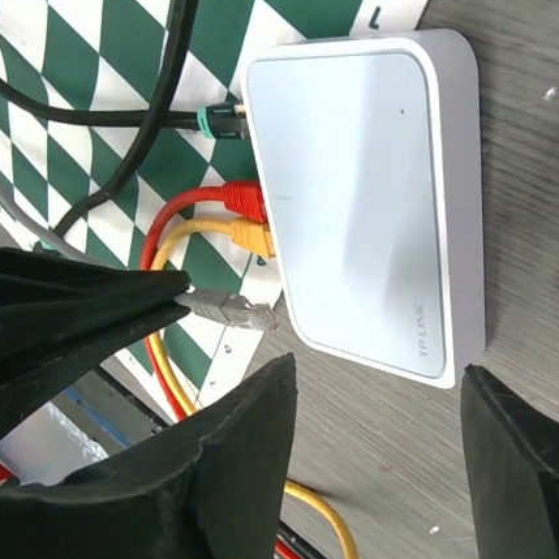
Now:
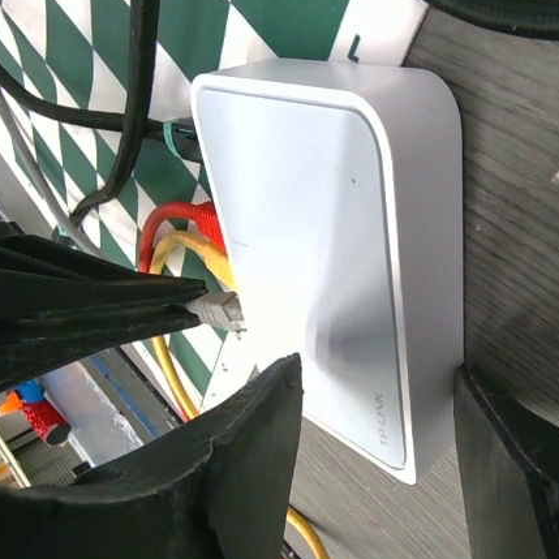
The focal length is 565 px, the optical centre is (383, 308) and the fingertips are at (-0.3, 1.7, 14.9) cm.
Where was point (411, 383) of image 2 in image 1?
[452, 291]
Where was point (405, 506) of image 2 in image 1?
[419, 437]
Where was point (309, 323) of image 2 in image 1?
[347, 260]
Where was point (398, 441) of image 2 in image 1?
[438, 347]
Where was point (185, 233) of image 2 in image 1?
[200, 219]
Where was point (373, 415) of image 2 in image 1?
[413, 328]
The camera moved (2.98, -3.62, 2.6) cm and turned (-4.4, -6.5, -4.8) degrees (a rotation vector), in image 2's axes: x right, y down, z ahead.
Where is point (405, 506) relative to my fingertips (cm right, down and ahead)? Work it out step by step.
Match in image 1: (419, 437)
Lens distortion: small
Without the rotation = (419, 437) rotated by (4.4, 6.5, 4.8) degrees = (474, 399)
Disparity in y = 399 - 506 = -107 px
Pixels from centre = 399 - 308 = 91 px
Depth = (focal length × move down - pixels from centre × move ahead) / disparity = (565 × (-3.62) - 91 × 2.6) / (-107) = (-2045.3 - 236.6) / (-107) = -2281.9 / (-107) = 21.3 cm
Right of the camera = (x - centre x) × depth / focal length = (405 - 383) × 21.3 / 565 = 0.8 cm
Down from the camera = (y - centre y) × depth / focal length = (506 - 308) × 21.3 / 565 = 7.5 cm
Offset = (right, down, depth) - fingertips = (0.8, 7.5, 21.3) - (-0.3, 1.7, 14.9) = (1.1, 5.8, 6.4) cm
Is that point where the fingertips would close? no
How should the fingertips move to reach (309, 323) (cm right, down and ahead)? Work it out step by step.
Match in image 1: (347, 260)
Lens distortion: small
Without the rotation = (347, 260) rotated by (4.4, 6.5, 4.8) degrees = (417, 216)
Disparity in x = 417 - 309 = 108 px
Pixels from centre = 417 - 383 = 34 px
Depth = (focal length × move right - pixels from centre × move ahead) / disparity = (565 × 2.98 - 34 × 2.6) / 108 = (1683.7 - 88.4) / 108 = 1595.3 / 108 = 14.8 cm
Right of the camera = (x - centre x) × depth / focal length = (309 - 383) × 14.8 / 565 = -1.9 cm
Down from the camera = (y - centre y) × depth / focal length = (323 - 308) × 14.8 / 565 = 0.4 cm
Offset = (right, down, depth) - fingertips = (-1.9, 0.4, 14.8) - (-0.3, 1.7, 14.9) = (-1.6, -1.3, -0.1) cm
Is that point where the fingertips would close? maybe
